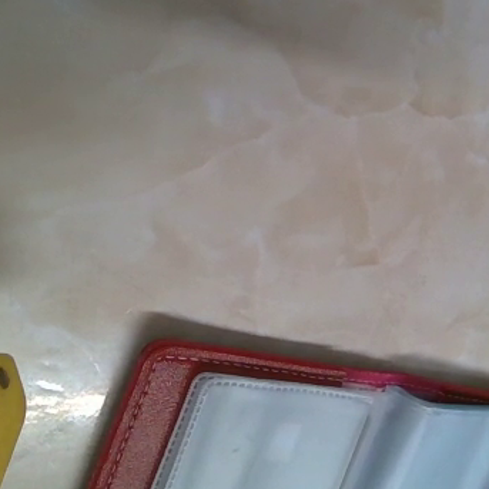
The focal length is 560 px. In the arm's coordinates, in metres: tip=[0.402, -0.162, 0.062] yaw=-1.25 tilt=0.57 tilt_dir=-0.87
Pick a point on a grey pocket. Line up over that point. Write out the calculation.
Grey pocket: pixel (263, 455)
Where the gripper would land: (199, 284)
Gap right in the image ≈ 0.016 m
Gap up in the image ≈ -0.055 m
Image right, in the arm's axes = (cos(yaw), sin(yaw)) = (cos(-1.25), sin(-1.25)) = (0.315, -0.949)
Image up, in the arm's axes = (-sin(yaw), cos(yaw)) = (0.949, 0.315)
Move = gap right × image right + gap up × image up = 0.016 × (0.315, -0.949) + (-0.055) × (0.949, 0.315) = (-0.047, -0.033) m
Goal = tip + move = (0.402, -0.162) + (-0.047, -0.033) = (0.355, -0.195) m
Distance to move = √((-0.047)² + (-0.033)²) = 0.057 m
Lined up before the move (within 0.02 m)? 0.057 ≥ 0.02, so no
